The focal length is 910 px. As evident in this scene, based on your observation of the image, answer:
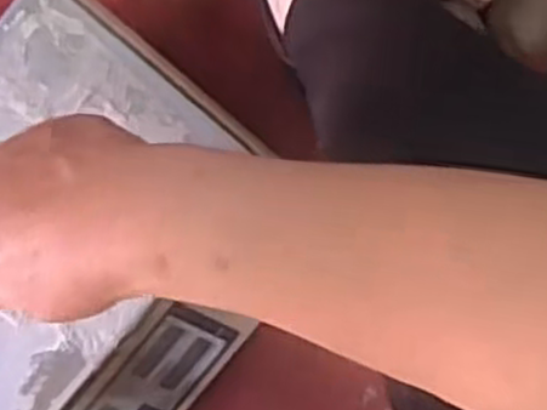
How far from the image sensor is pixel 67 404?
72.5 centimetres

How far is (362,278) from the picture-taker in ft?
0.939

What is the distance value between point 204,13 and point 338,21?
0.245m

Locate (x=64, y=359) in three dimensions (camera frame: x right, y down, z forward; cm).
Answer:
(-15.8, 11.6, 71.2)

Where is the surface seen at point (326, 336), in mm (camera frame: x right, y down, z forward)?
(17, 40, 288)

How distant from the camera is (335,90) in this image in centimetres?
57.2

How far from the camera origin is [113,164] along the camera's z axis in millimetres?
312

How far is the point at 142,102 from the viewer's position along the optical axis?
68.9cm

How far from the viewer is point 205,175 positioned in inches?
11.89

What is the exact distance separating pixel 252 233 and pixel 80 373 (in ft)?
1.497

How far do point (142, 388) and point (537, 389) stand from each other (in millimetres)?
519

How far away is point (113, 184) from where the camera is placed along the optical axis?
30.7 cm

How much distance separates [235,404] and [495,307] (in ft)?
1.807

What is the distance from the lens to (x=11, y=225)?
32.2 centimetres

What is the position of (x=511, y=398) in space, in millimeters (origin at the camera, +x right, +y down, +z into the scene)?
(72, 58, 280)

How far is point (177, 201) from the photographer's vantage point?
0.299 meters
